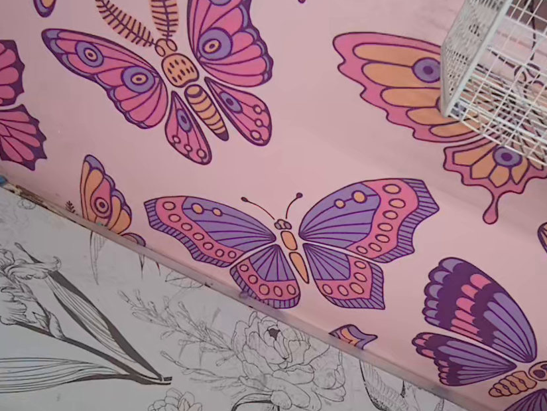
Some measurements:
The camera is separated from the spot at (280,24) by 42.1 centimetres.
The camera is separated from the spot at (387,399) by 49.4 centimetres.
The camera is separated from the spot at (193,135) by 49.7 centimetres.
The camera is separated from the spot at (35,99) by 53.1 centimetres.
